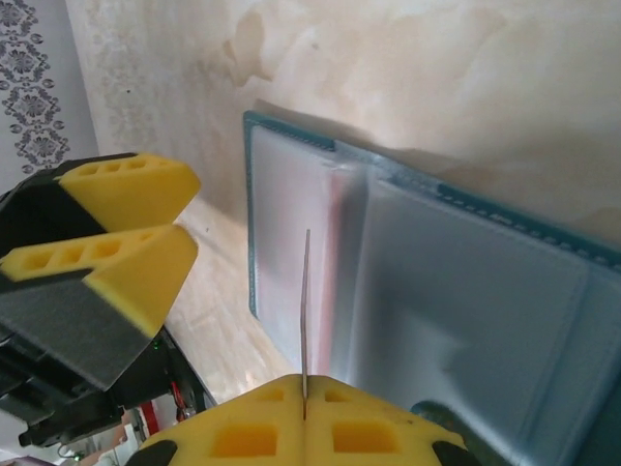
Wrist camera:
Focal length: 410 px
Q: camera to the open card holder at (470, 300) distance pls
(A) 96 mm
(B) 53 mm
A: (A)
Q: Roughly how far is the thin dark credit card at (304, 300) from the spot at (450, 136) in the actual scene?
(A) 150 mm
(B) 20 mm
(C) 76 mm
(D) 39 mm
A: (C)
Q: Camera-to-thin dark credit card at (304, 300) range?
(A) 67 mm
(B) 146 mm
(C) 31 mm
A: (B)
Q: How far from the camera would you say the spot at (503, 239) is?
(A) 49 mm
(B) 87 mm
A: (B)
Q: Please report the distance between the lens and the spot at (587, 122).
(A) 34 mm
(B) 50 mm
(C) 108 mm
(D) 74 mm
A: (D)
